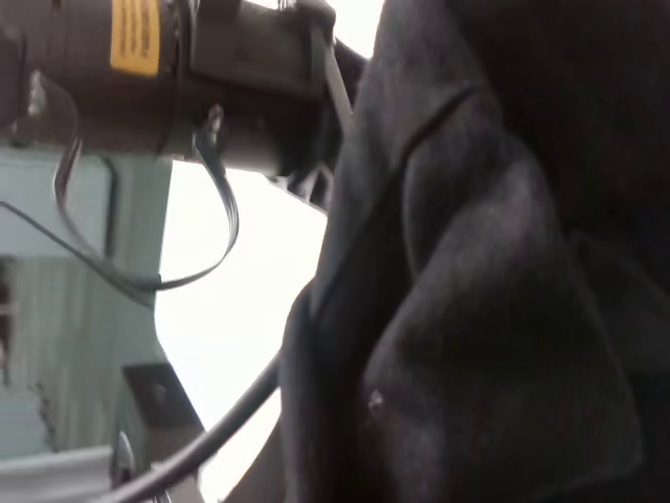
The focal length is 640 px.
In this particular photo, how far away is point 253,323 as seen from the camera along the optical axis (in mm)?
491

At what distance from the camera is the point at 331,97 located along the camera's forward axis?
235 mm

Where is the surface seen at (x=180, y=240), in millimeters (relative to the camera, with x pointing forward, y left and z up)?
(627, 153, 13)

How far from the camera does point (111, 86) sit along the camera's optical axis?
20.6 centimetres

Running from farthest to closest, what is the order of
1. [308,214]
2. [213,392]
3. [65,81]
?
[213,392] → [308,214] → [65,81]

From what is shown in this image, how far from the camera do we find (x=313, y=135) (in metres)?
0.241

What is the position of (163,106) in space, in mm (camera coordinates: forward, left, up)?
(215, 58, 50)

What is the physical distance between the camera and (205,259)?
574mm

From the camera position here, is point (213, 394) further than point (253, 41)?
Yes

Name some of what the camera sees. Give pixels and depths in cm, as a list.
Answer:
- yellow label (135,37): 20.5 cm

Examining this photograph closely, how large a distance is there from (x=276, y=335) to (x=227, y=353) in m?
0.096

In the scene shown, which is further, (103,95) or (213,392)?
(213,392)

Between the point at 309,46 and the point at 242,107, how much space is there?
0.111ft

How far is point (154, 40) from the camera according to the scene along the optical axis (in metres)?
0.207

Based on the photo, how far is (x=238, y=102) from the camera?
22.5 centimetres

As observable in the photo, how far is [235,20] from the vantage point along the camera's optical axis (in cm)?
21.8

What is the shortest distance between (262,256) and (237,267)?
0.049 m

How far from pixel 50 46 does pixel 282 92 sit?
75 millimetres
